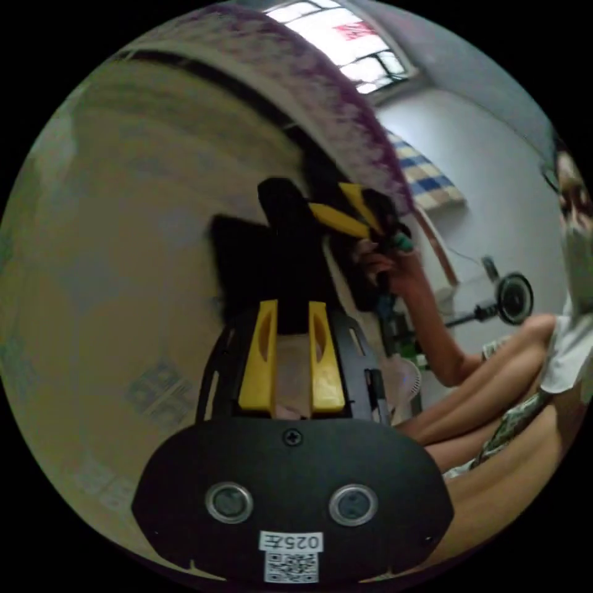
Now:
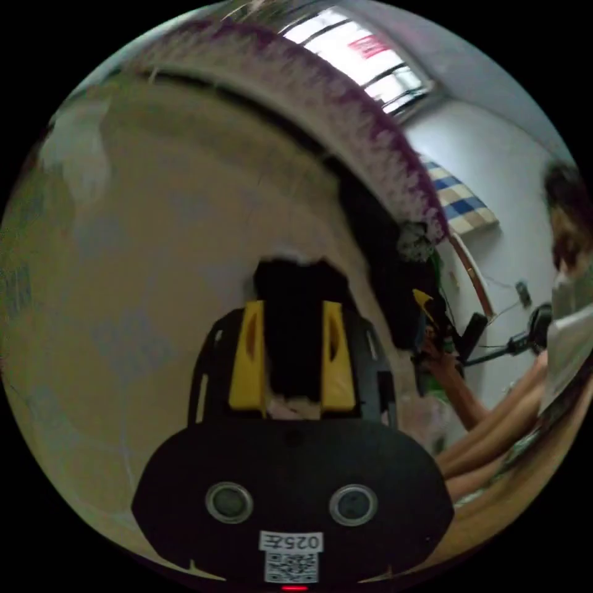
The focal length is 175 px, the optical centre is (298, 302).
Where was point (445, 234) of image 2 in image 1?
[409, 208]
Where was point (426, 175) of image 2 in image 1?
[393, 152]
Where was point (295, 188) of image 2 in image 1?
[254, 154]
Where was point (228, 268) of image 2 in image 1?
[176, 216]
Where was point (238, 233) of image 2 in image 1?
[189, 186]
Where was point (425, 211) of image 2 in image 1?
[389, 185]
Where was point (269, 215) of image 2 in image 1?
[224, 174]
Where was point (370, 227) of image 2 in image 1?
[332, 195]
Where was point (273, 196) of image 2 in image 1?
[230, 158]
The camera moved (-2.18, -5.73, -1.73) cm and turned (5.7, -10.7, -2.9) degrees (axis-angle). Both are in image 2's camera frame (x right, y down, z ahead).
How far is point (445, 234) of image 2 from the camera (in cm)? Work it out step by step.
Match in image 1: (409, 208)
Lens distortion: too large to triangulate
Depth ~ 103.3 cm
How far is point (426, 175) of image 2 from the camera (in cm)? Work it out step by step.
Match in image 1: (393, 152)
Lens distortion: too large to triangulate
Depth ~ 66.9 cm
